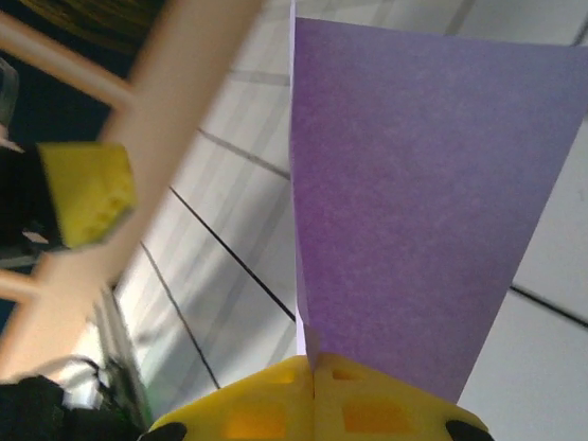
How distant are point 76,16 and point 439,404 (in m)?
0.705

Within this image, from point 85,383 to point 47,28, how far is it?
53.0 centimetres

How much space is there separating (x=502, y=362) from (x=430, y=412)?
0.557 ft

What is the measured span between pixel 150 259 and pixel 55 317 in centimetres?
23.8

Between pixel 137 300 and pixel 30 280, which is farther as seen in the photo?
pixel 30 280

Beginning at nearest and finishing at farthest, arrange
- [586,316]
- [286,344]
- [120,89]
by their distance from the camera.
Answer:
[586,316] < [286,344] < [120,89]

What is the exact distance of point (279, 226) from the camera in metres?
0.399

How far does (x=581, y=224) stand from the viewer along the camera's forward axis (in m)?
0.201

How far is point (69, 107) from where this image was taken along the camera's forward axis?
62.7cm

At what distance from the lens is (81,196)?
219mm

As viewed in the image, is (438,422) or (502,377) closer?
(438,422)

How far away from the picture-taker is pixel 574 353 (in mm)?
184

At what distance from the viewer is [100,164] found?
0.213m

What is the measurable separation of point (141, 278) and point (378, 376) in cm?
60.3

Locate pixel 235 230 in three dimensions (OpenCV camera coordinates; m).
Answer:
(-0.063, 0.011, 0.458)

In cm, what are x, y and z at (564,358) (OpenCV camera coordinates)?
(12.4, 6.3, 18.6)

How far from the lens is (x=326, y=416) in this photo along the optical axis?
0.212ft

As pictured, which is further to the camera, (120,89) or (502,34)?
(120,89)

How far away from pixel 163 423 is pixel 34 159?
21.1cm

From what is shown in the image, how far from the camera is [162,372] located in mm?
473

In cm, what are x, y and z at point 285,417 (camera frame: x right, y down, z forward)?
(-0.1, 3.1, 6.7)

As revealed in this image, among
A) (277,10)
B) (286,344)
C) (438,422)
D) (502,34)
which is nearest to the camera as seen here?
(438,422)

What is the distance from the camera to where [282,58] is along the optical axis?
524 millimetres
